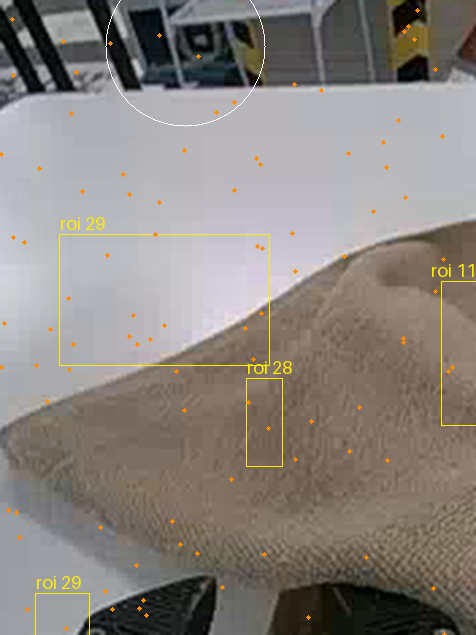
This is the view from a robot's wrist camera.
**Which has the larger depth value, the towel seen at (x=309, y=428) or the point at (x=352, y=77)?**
The point at (x=352, y=77), it's more distant.

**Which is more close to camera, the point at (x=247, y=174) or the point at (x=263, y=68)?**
The closer one is the point at (x=247, y=174).

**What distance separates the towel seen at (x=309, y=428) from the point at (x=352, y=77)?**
Straight line: 2150 mm.

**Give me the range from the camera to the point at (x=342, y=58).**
I'd estimate 2121 mm.

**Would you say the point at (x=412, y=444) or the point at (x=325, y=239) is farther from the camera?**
The point at (x=325, y=239), it's more distant.

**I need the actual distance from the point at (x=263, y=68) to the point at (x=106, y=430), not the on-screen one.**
approx 2316 mm

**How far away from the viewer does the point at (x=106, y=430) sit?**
279 mm, roughly.

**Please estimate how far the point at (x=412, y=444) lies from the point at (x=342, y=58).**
2144 mm

